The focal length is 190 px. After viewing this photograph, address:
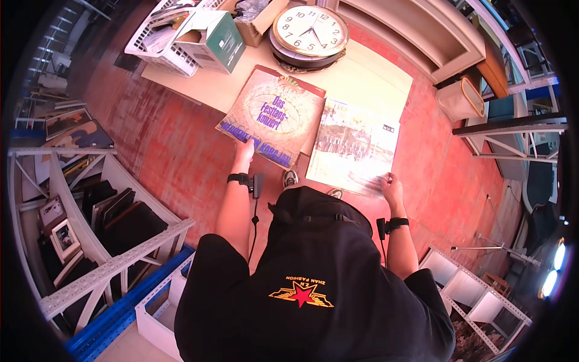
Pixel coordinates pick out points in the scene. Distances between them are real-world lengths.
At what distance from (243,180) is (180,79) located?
627 millimetres

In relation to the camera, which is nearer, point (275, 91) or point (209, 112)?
point (275, 91)

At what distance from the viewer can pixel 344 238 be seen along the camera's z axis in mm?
325

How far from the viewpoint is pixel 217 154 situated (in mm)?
1493

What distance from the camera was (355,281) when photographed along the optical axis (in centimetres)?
21.3

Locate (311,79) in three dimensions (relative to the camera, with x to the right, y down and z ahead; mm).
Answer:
(87, -370, 644)

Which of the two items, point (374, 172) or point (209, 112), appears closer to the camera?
point (374, 172)

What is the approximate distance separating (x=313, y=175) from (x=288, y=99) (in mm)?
300

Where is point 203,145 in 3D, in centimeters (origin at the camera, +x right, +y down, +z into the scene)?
(-74.7, -26.2, 149.2)

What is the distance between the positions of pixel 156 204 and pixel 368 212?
6.298 feet

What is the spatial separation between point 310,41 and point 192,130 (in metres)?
1.33

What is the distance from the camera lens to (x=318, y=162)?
645mm

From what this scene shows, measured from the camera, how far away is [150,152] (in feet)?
4.95

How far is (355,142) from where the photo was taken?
0.63 metres

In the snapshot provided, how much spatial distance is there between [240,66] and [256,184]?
512mm

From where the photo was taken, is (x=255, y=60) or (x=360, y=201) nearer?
(x=255, y=60)

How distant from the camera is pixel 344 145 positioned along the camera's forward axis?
63.6cm

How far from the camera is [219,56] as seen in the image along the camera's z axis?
0.52 metres

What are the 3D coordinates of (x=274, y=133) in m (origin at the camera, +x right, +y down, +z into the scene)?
(-0.056, -0.157, 0.682)

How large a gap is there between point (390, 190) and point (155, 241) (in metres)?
1.32

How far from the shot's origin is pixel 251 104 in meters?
0.68
